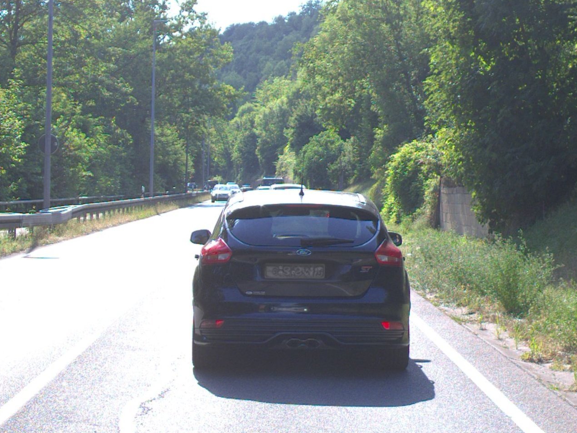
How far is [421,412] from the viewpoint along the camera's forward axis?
1049 cm

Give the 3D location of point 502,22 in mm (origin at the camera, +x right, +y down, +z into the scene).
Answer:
(3845, -3453, 27878)

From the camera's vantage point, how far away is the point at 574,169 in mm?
28917

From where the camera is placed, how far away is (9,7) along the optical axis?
71157 millimetres

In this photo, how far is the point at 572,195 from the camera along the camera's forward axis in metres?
30.1

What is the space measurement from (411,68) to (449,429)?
2296 inches

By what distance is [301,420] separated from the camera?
9933mm

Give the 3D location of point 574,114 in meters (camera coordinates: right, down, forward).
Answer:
(5.30, -1.89, 28.81)

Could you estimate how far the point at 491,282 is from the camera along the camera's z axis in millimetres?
20214

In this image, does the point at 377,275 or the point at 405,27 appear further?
the point at 405,27

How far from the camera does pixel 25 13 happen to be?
237 ft

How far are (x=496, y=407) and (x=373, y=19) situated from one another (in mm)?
58609

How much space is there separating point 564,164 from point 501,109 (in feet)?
5.75

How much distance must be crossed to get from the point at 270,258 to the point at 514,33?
1693 centimetres

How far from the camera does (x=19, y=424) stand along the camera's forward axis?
32.1 feet

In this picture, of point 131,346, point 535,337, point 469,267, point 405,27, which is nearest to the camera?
point 131,346

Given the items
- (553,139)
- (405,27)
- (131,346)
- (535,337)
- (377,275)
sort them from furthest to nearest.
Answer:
(405,27)
(553,139)
(535,337)
(131,346)
(377,275)

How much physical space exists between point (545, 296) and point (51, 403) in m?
8.58

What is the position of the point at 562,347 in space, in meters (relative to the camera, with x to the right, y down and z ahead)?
(2.46, 1.17, 13.94)

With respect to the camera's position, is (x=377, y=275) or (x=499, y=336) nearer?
(x=377, y=275)

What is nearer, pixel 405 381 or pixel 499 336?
pixel 405 381

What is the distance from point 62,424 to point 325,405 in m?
1.92

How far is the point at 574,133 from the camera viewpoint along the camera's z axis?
2858 cm
